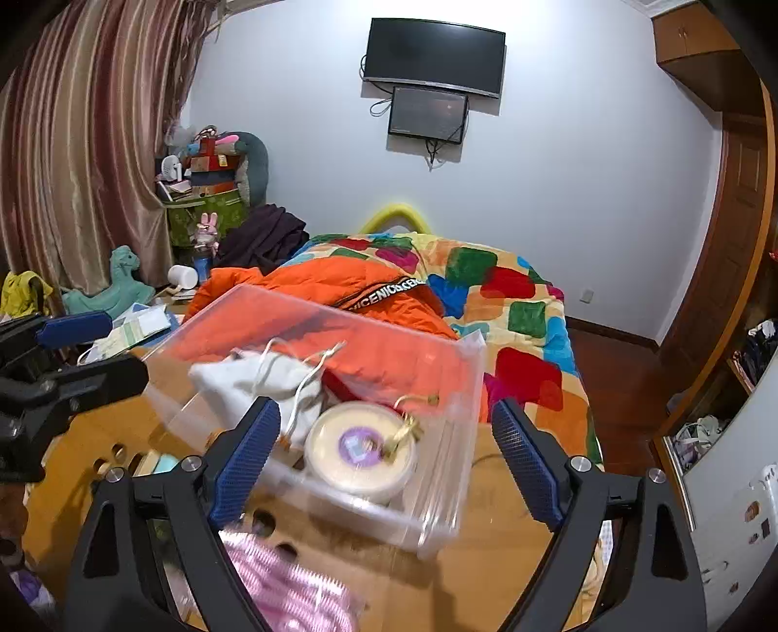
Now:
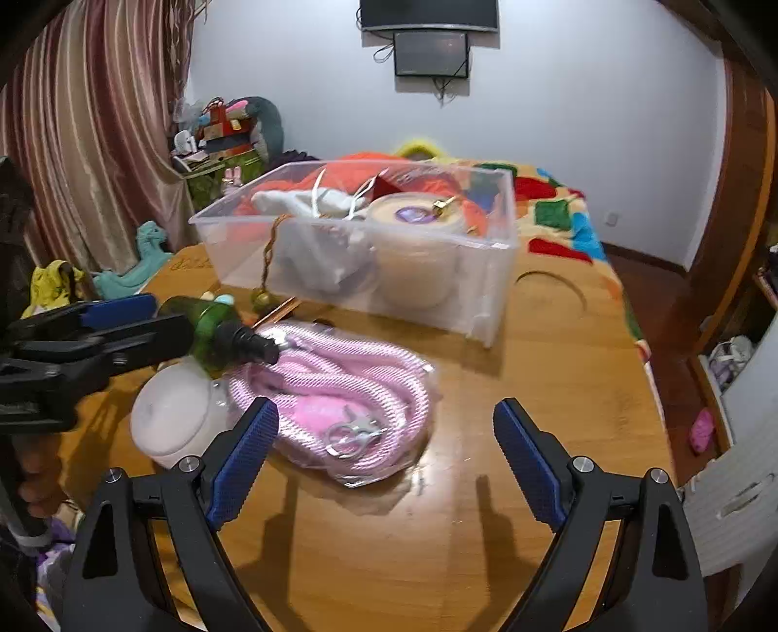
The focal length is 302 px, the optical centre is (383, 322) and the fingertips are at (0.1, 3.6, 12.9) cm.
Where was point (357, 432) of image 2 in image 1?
out of view
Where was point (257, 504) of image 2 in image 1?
out of view
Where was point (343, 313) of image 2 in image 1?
[284, 507]
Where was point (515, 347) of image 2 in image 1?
[449, 557]
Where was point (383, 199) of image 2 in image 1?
[329, 412]
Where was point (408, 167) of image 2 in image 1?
[368, 339]
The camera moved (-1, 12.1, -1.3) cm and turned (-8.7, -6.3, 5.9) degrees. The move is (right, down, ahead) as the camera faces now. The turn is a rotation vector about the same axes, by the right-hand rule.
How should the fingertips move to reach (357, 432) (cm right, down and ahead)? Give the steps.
In image 1: out of view, so can't triangulate
Depth ≈ 12.9 cm
Right of the camera ≈ -1.2 cm
Down from the camera ≈ 4.9 cm
Offset = (right, down, depth) - fingertips = (-1.2, 4.9, 12.9) - (0.1, 3.6, 12.9) = (-1.3, 1.3, 0.0) cm
Would closing now pinch that exact spot? maybe
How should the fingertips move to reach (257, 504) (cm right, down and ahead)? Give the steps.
In image 1: out of view, so can't triangulate
Depth ≈ 12.4 cm
Right of the camera ≈ -6.4 cm
Down from the camera ≈ 9.3 cm
Offset = (right, down, depth) - fingertips = (-6.4, 9.3, 12.4) - (0.1, 3.6, 12.9) = (-6.5, 5.7, -0.5) cm
Would closing now pinch that exact spot? no
